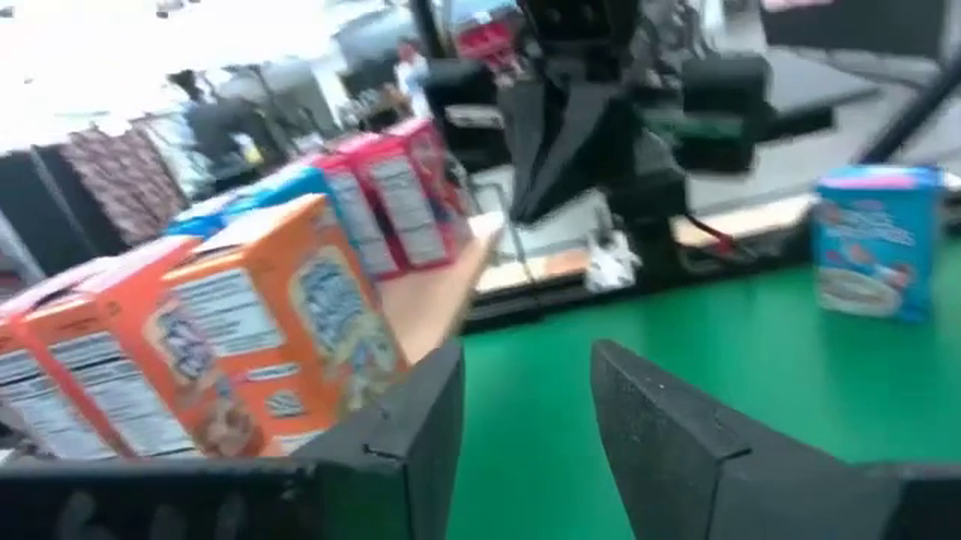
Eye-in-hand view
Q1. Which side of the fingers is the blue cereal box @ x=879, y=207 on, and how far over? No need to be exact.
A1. 29 cm to the right

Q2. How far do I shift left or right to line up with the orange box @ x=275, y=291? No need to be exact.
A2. 10 cm to the left

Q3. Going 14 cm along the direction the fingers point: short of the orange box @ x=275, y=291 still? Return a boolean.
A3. false

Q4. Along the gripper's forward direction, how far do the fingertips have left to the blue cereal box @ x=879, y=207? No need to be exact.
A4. 27 cm

